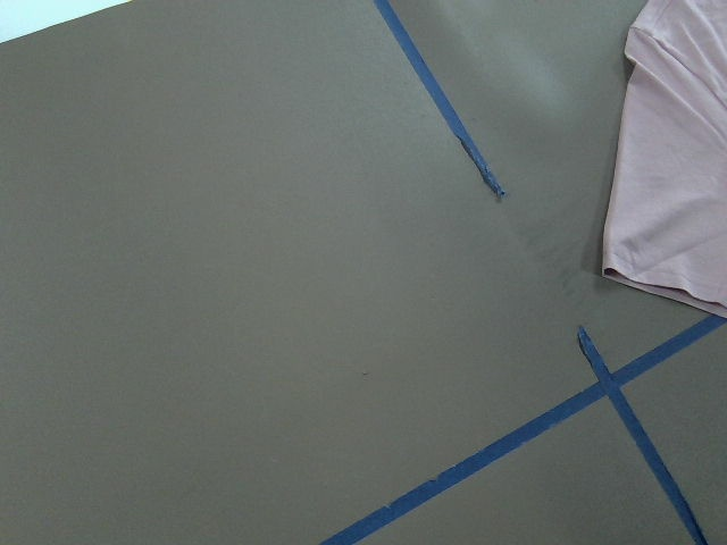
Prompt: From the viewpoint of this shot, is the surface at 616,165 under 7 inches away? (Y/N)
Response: N.

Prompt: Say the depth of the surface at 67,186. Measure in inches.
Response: It's roughly 13.7 inches from the lens.

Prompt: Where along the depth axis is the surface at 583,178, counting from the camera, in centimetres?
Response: About 39.2 centimetres.

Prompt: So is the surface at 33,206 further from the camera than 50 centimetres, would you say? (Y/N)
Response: N.

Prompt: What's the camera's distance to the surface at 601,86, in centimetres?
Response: I'd say 41.5 centimetres.

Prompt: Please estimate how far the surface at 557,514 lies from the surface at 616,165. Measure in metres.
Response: The distance is about 0.252 metres.

